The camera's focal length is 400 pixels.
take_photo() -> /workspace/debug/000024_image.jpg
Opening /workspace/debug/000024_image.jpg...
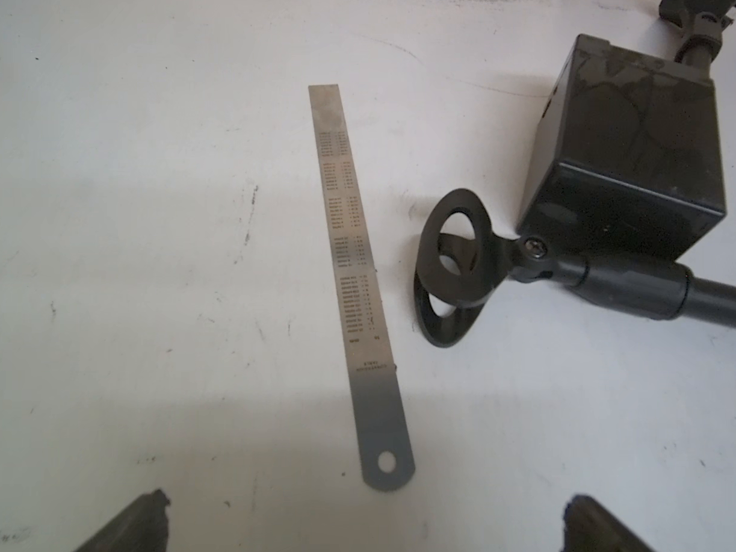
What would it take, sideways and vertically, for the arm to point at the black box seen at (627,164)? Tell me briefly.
Adjust 4.3 in to the right and 2.2 in up.
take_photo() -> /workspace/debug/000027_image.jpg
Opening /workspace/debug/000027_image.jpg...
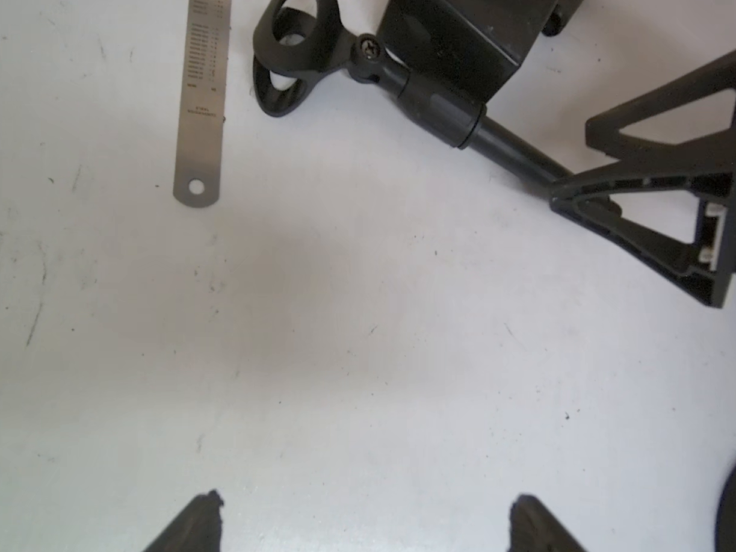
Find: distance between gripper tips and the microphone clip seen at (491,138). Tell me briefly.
7.2 in in a straight line.
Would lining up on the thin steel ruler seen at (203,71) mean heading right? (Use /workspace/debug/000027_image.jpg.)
No.
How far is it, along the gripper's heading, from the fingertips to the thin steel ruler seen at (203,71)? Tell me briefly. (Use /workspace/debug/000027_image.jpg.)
6.0 in.
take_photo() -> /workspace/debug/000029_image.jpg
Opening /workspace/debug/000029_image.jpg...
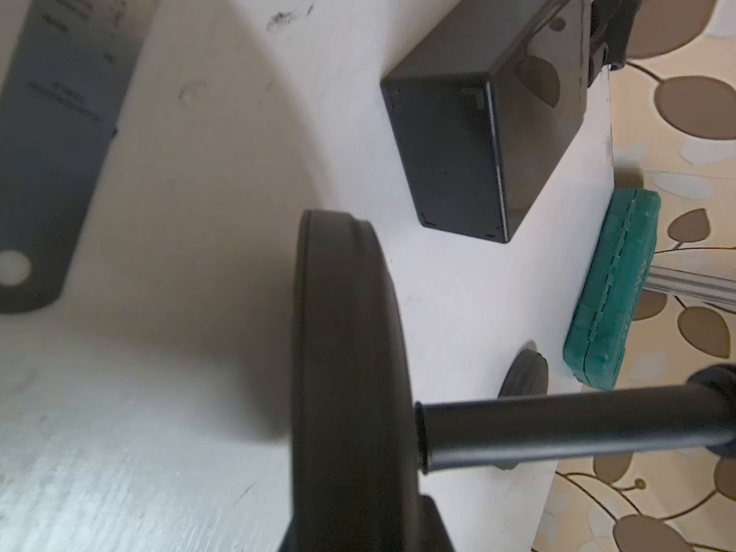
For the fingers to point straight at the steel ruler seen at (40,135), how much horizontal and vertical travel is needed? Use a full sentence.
The move is 2.6 in to the left and 3.0 in up.
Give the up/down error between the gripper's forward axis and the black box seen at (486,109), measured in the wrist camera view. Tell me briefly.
Offset is 3.0 in up.
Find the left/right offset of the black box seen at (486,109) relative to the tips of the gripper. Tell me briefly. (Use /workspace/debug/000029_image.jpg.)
I'd say 1.6 in to the right.
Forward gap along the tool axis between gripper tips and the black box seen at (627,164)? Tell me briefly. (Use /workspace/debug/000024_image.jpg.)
4.4 in from the fingertips.
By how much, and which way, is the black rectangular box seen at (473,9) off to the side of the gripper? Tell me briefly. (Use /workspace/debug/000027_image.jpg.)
Roughly 1.9 in to the right.
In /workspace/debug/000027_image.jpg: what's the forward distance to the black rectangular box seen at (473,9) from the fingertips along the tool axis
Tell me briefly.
Looks like 6.2 in.
